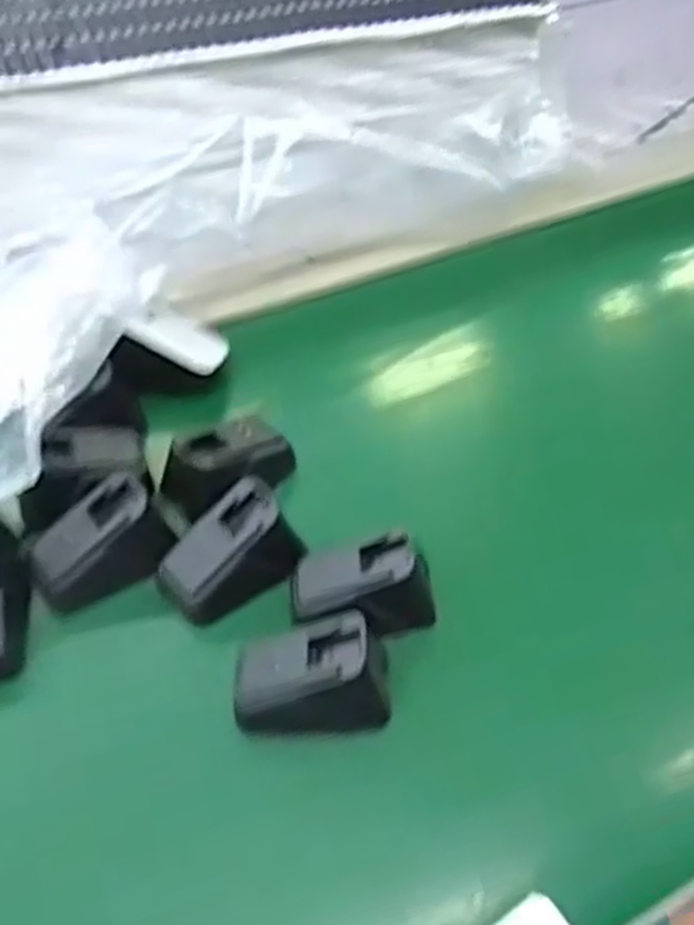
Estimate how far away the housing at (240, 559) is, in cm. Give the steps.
Edge pixels: (172, 602), (278, 502)
Physical span ≈ 7.1 cm
Apparent span = √((278 − 172)² + (602 − 502)²) = 146 px
Focal length ≈ 920 px
Distance = focal length × physical span ÷ apparent span = 920 × 7.1 ÷ 146 = 44.7 cm
